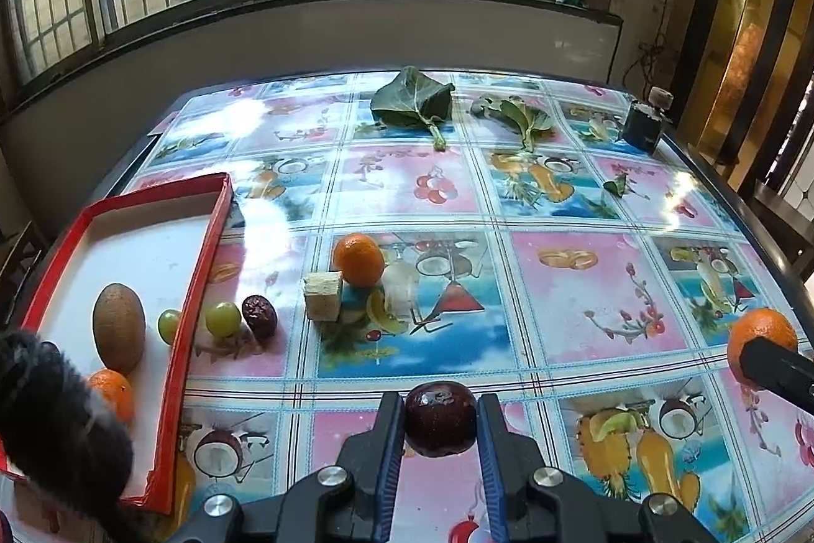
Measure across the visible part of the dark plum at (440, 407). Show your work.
Real size: about 2.5 cm
Edge pixels: (440, 380), (440, 457)
Size in pixels = 457 - 380 = 77 px
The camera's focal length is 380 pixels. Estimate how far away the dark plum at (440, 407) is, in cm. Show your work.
Distance from the camera = focal length * real size / size in pixels = 380 * 2.5 / 77 = 12.3 cm
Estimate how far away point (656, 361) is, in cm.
23.4
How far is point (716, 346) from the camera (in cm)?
24.4
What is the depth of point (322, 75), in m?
0.483
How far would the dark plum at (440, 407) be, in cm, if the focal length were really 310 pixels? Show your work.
Distance from the camera = focal length * real size / size in pixels = 310 * 2.5 / 77 = 10.1 cm
